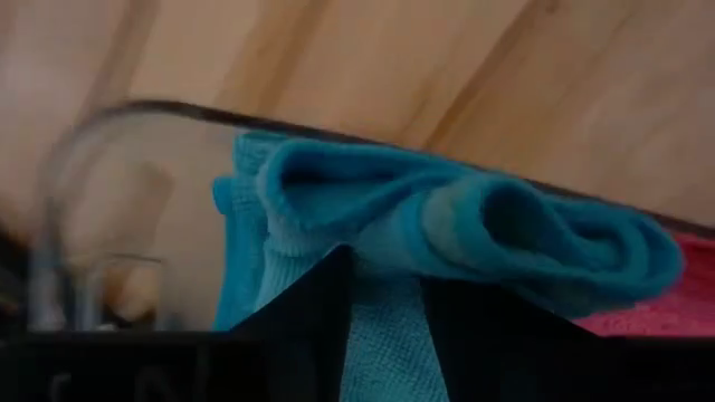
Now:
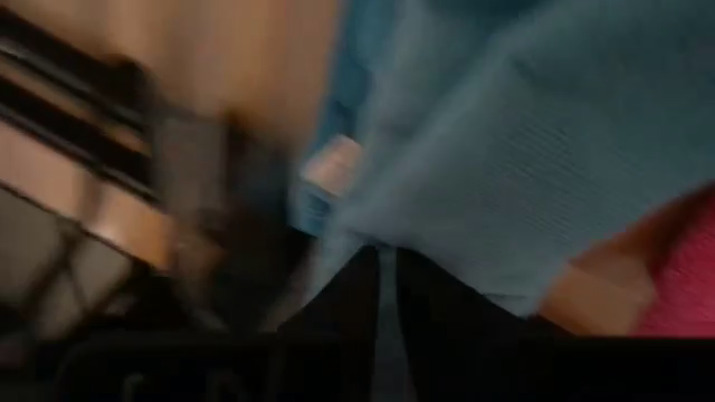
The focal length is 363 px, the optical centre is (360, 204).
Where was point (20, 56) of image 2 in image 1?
out of view
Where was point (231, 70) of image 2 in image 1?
[163, 285]
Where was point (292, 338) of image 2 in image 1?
on the gripper
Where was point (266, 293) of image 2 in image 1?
moved
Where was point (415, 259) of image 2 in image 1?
on the gripper
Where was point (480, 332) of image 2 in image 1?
on the gripper
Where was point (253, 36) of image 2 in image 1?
[187, 264]
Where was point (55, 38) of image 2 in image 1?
[0, 232]
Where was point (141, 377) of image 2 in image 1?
on the gripper
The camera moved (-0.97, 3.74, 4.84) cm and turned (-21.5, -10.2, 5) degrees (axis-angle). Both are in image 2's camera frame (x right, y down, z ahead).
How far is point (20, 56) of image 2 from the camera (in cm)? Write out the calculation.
Match in image 1: out of view, so can't triangulate
Depth ≈ 19.8 cm
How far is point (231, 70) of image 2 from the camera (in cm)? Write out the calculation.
Match in image 1: (163, 285)
Lens distortion: small
Without the rotation = (163, 285) rotated by (21.5, 10.2, -5) degrees = (244, 159)
Parallax in y = 159 - 70 = 89 px
Pixels from centre = 159 - 204 = -45 px
Depth = (focal length · move down - pixels from centre · move ahead) / parallax = (363 · 3.74 - (-45) · 4.84) / 89 = (1357.62 - (-217.8)) / 89 = 1575.42 / 89 = 17.7 cm
